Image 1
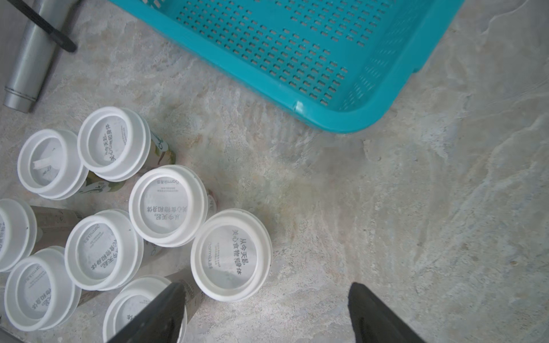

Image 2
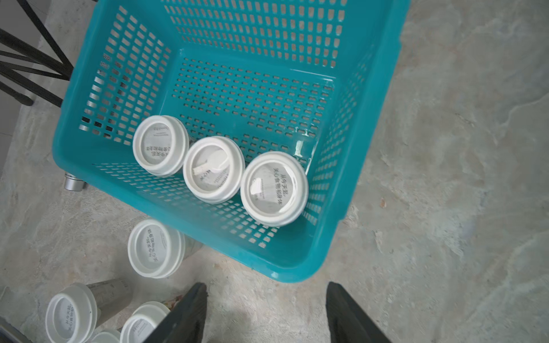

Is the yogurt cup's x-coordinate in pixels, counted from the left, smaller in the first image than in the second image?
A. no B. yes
B
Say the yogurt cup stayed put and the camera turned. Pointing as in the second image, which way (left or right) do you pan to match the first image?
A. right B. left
A
